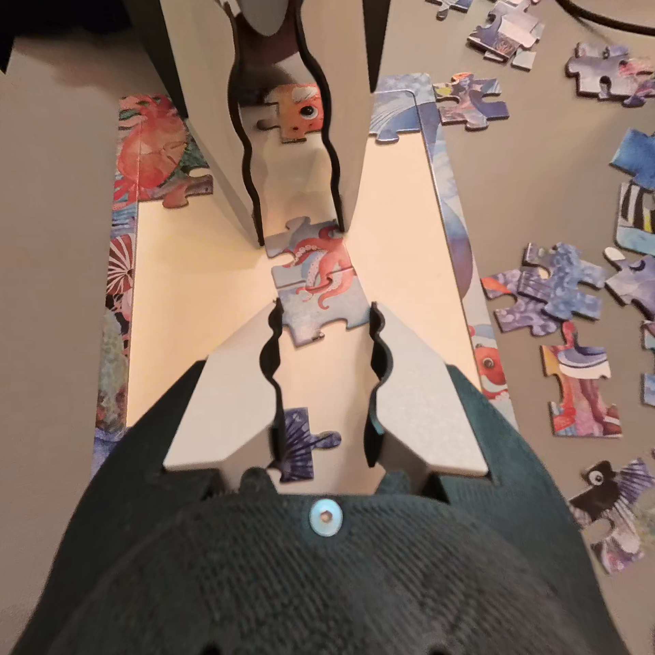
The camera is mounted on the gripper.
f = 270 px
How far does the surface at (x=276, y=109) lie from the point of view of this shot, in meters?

0.189 m

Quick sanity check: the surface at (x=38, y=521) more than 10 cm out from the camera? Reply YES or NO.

YES

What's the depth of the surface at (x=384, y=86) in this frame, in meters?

0.194 m

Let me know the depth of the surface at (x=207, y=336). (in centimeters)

15.3 cm

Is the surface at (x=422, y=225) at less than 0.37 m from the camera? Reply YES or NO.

YES

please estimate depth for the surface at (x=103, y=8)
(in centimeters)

19.8 cm

